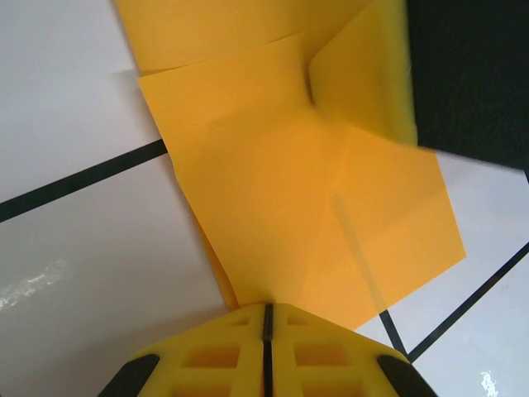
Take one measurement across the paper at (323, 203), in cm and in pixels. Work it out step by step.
Actual size ≈ 9.5 cm
Opposite edges: (249, 50), (377, 313)
Size in the image = sqrt((377 - 249)^2 + (313 - 50)^2) = 292 px
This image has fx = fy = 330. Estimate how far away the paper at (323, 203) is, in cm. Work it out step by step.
Distance = focal length * actual size / size in the image = 330 * 9.5 / 292 = 10.7 cm
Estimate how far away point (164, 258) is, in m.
0.09
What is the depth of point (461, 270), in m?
0.13
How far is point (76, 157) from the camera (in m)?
0.08
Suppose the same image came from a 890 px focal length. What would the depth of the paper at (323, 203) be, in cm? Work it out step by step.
Distance = focal length * actual size / size in the image = 890 * 9.5 / 292 = 29.0 cm
